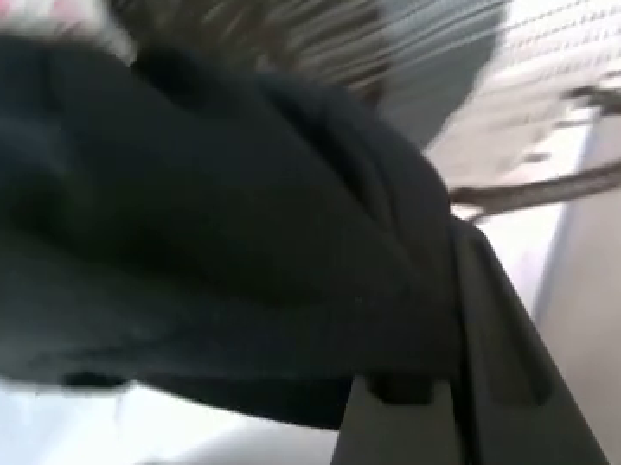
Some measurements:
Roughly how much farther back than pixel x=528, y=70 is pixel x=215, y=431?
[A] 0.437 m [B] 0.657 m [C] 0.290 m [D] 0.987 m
C

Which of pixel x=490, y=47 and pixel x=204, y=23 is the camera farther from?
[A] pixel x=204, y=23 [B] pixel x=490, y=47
A

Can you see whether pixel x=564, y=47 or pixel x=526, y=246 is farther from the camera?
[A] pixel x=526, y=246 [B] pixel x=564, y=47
A

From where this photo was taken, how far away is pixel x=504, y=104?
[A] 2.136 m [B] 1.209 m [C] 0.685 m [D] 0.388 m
D

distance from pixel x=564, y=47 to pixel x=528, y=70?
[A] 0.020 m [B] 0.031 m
B

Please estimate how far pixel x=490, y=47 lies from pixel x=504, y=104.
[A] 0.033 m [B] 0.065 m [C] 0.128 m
C

